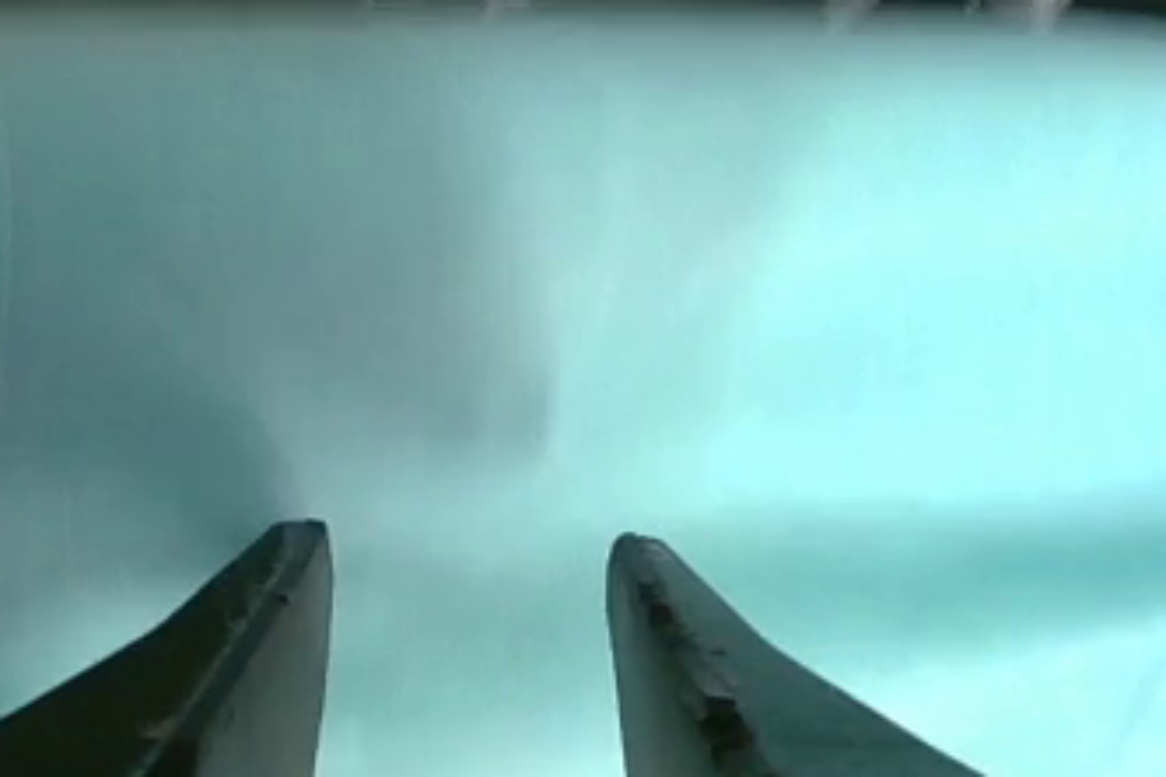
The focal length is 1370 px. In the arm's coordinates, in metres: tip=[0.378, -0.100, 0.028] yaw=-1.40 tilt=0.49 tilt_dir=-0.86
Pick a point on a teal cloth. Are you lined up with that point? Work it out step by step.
Teal cloth: at (1115, 386)
Going straight down, the gripper lands at: (422, 489)
Error right in the picture ≈ 0.110 m
Error up in the picture ≈ -0.014 m (measured parallel to the ground, though from here the point appears above the landing spot)
Picture right, in the arm's axes = (cos(yaw), sin(yaw)) = (cos(-1.40), sin(-1.40)) = (0.170, -0.985)
Picture up, in the arm's axes = (-sin(yaw), cos(yaw)) = (0.985, 0.170)
Move = error right · picture right + error up · picture up = 0.110 · (0.170, -0.985) + (-0.014) · (0.985, 0.170) = (0.005, -0.111) m
New position = tip + move = (0.378, -0.100) + (0.005, -0.111) = (0.383, -0.211) m
Distance to move = √(0.005² + (-0.111)²) = 0.111 m
Lined up (within 0.02 m)? 0.111 ≥ 0.02, so no
